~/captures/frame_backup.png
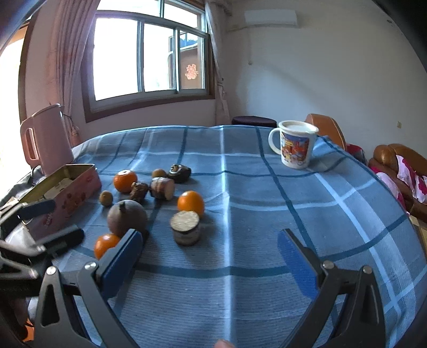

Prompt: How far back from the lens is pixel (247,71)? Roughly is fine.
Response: Its depth is about 206 cm.

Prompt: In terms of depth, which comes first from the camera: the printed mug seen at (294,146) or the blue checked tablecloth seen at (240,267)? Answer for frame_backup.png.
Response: Pretty sure it's the blue checked tablecloth.

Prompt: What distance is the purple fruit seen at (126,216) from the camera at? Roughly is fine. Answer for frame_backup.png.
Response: About 16 cm.

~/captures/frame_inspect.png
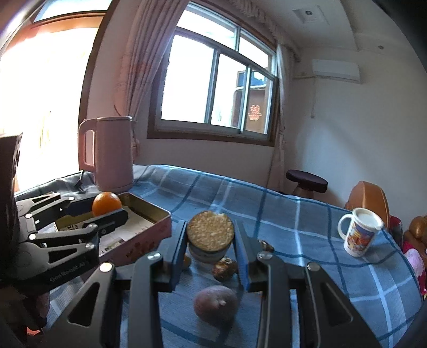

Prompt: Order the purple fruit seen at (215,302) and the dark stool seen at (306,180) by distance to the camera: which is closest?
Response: The purple fruit, it seems.

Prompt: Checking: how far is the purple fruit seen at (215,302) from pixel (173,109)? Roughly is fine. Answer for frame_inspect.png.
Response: Straight line: 146 cm.

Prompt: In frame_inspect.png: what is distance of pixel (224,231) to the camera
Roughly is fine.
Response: Approximately 11 cm.

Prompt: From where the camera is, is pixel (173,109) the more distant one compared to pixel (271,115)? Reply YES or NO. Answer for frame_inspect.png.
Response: NO

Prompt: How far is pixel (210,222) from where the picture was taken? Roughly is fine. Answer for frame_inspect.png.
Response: Estimated at 11 cm.

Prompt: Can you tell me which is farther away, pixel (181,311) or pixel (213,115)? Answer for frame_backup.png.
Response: Pixel (213,115).

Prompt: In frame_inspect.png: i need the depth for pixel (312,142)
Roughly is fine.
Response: Its depth is about 209 cm.

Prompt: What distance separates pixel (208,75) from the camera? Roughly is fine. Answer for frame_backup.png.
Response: It's about 205 cm away.

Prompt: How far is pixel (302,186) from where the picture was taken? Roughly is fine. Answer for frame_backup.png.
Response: Close to 27 cm.

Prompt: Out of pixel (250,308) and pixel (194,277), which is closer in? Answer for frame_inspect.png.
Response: It's pixel (250,308).

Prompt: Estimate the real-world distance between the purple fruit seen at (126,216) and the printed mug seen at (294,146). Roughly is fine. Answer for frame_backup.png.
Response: ~34 cm

